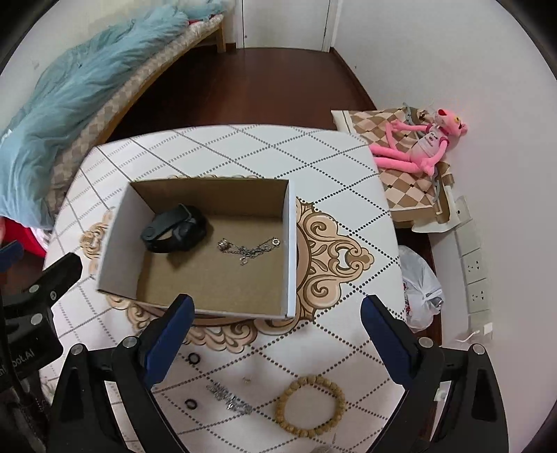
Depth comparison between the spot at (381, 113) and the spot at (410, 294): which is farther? the spot at (381, 113)
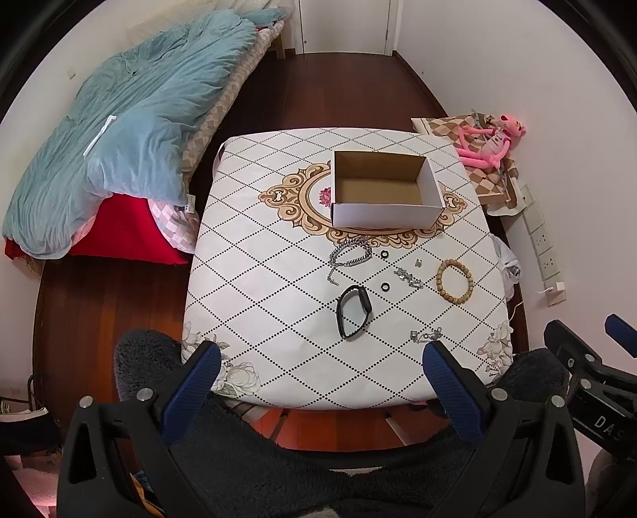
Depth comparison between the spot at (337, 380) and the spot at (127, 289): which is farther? the spot at (127, 289)
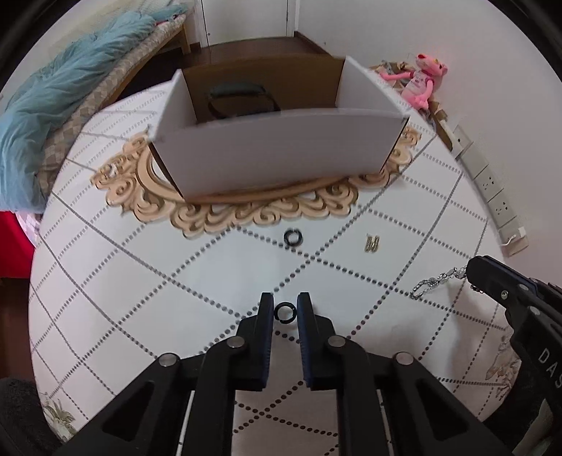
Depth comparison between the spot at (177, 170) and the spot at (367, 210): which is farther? the spot at (367, 210)
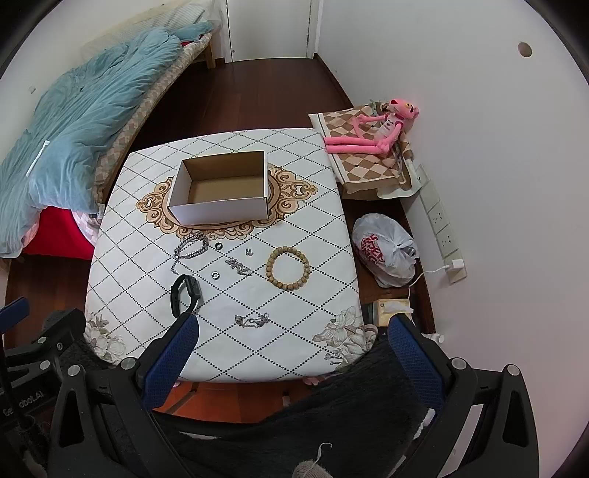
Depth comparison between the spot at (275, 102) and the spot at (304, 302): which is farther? the spot at (275, 102)
